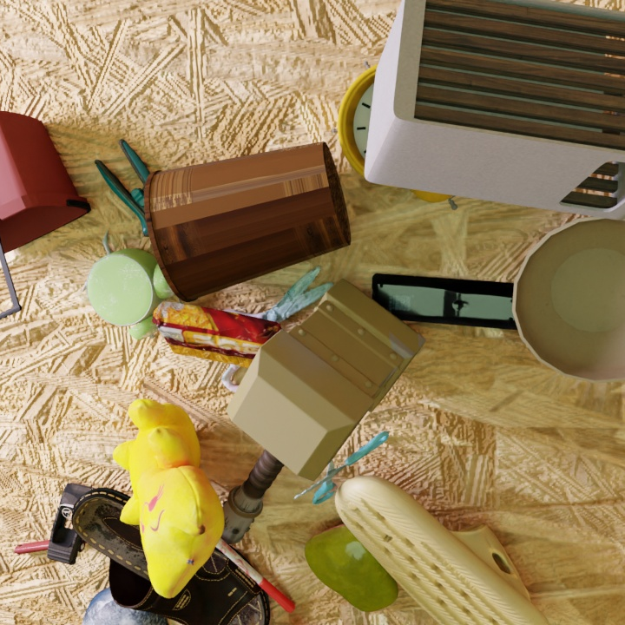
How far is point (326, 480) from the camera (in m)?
0.811
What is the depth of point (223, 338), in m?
0.785
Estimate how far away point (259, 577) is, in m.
0.889
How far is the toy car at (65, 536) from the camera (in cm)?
95.1
